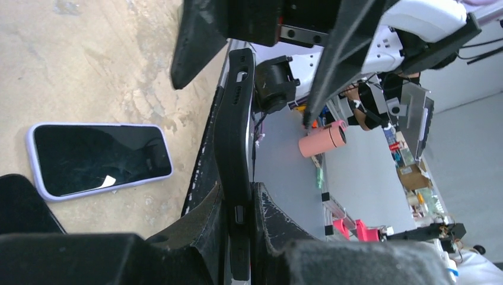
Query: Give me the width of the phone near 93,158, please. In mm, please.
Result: roughly 74 millimetres
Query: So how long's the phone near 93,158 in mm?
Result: Approximately 151 millimetres.
